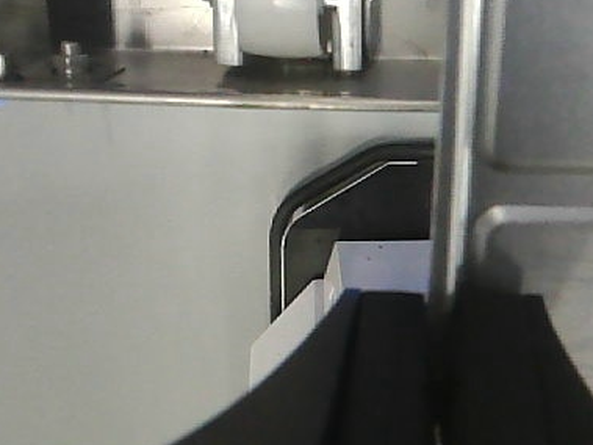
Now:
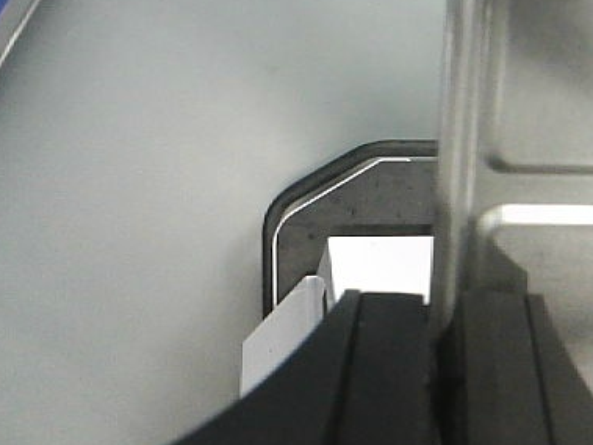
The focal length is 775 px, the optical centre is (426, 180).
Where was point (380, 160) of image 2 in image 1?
[388, 164]
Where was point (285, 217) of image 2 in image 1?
[293, 220]
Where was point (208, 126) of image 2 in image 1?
[216, 129]
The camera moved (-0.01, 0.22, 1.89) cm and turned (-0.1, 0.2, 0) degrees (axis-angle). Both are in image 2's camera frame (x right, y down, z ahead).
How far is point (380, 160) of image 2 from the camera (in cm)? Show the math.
Match in image 1: (388, 164)
Lens distortion: small
With the camera's turn undone = (388, 164) rotated by (0.1, -0.2, 0) degrees = (385, 163)
Shift in x = 385 - 380 = 5 px, too small to triangulate
Estimated depth ≈ 86.5 cm
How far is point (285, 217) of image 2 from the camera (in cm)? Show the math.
Match in image 1: (293, 220)
Lens distortion: small
With the camera's turn undone = (293, 220) rotated by (0.1, -0.2, 0) degrees = (290, 219)
Shift in x = 290 - 285 = 5 px, too small to triangulate
Estimated depth ≈ 83.5 cm
